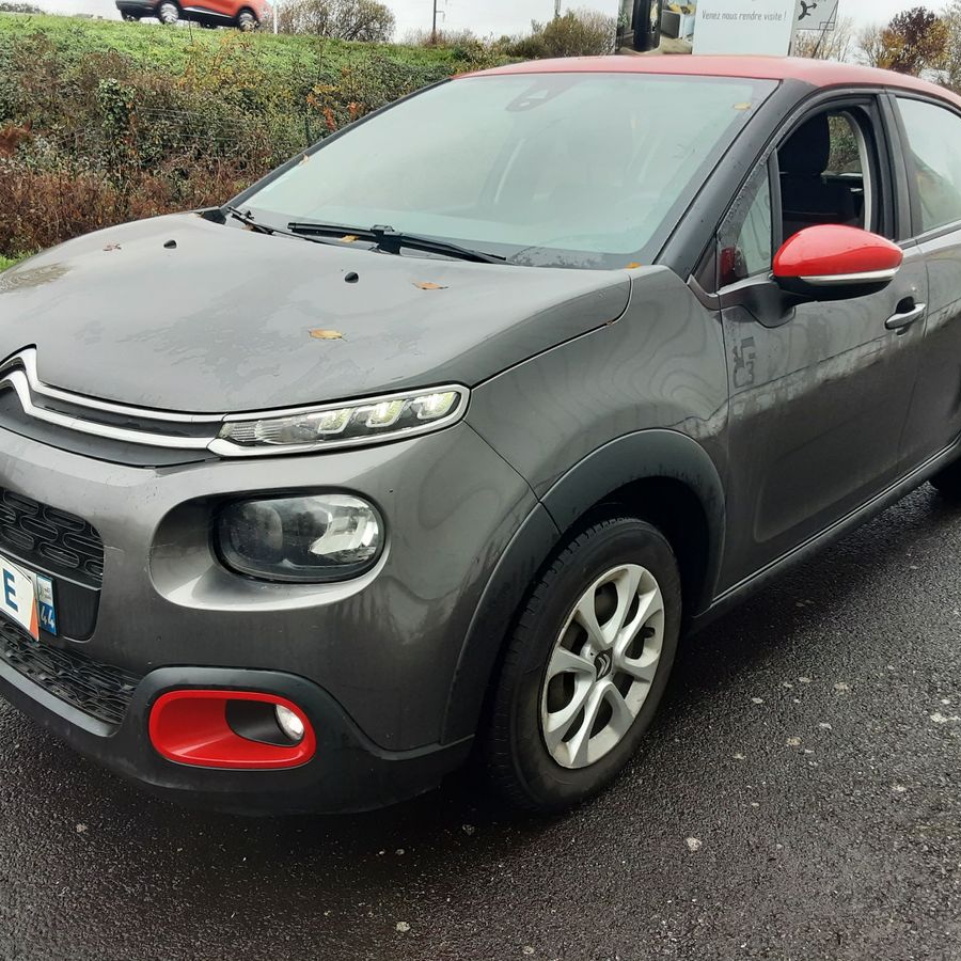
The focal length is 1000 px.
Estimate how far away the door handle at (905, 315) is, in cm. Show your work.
Edges: (886, 329), (925, 304)
True size ~ 12.0 cm
Apparent size = sqrt((925 - 886)**2 + (329 - 304)**2) = 46 px
Depth = focal length * true size / apparent size = 1000 * 12.0 / 46 = 260.9 cm
